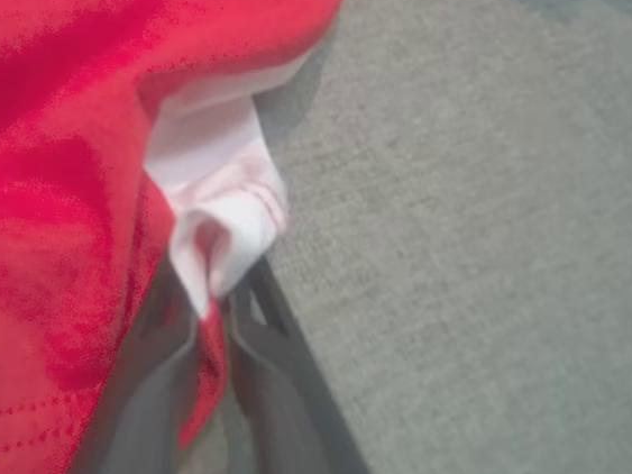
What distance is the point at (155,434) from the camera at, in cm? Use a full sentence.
Seen from the camera, the point at (155,434) lies at a depth of 6.3 cm.

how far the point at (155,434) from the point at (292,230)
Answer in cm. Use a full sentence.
The direct distance between the point at (155,434) and the point at (292,230) works out to 5.8 cm.

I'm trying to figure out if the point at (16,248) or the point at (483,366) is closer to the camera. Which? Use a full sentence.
Out of the point at (16,248) and the point at (483,366), closest to the camera is the point at (16,248).

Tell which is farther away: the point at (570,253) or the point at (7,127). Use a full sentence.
Of the point at (570,253) and the point at (7,127), the one sitting further away is the point at (570,253).

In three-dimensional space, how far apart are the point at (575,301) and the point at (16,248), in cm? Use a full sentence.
Measured in 3D, the distance from the point at (575,301) to the point at (16,248) is 11.5 cm.

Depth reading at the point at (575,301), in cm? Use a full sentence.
By my estimate, the point at (575,301) is 13.2 cm from the camera.

